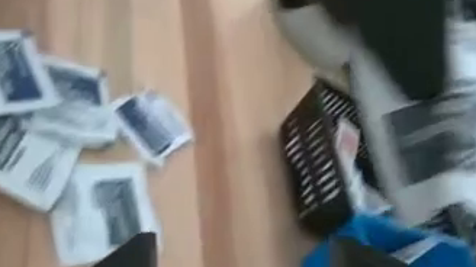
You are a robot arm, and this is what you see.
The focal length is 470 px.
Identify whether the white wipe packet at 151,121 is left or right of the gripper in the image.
left
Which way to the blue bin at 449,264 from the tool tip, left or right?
right
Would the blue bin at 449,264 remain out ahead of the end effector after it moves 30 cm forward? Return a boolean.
false
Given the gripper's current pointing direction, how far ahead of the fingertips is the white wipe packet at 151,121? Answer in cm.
18.2 cm
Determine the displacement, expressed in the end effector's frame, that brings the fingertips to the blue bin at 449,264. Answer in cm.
right 18.3 cm / down 14.0 cm / forward 22.0 cm
